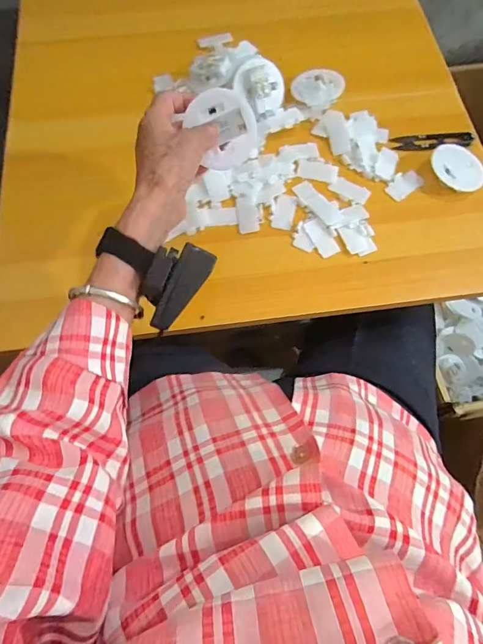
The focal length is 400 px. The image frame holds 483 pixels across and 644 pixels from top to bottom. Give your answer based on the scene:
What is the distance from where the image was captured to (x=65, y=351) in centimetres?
27.1

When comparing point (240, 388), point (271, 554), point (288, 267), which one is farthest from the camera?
point (288, 267)

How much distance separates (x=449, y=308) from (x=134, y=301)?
0.758m

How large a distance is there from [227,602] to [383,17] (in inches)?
31.10

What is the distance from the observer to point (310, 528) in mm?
213

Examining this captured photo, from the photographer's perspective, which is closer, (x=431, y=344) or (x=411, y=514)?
(x=411, y=514)

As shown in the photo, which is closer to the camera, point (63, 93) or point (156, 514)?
point (156, 514)

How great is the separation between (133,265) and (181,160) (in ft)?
0.307

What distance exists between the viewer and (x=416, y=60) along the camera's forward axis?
22.91 inches

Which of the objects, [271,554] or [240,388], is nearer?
[271,554]

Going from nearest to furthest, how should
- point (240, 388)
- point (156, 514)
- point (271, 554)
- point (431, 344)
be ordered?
point (271, 554)
point (156, 514)
point (240, 388)
point (431, 344)

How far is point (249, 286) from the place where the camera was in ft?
1.460

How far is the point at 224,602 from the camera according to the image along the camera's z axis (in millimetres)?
170

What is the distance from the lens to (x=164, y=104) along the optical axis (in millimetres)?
351

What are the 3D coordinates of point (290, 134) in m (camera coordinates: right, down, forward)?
(0.062, -0.238, 0.510)

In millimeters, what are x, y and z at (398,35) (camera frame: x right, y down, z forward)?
(239, -436, 609)

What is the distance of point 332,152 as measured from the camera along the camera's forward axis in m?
0.496

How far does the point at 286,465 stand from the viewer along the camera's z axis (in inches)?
10.59

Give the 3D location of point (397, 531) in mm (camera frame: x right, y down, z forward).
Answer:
(91, 123, 234)

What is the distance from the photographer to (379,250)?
17.72 inches

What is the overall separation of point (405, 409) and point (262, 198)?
28.0 centimetres

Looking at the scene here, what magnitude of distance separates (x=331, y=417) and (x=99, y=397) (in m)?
0.169

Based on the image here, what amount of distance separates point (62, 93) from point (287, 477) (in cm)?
62.6
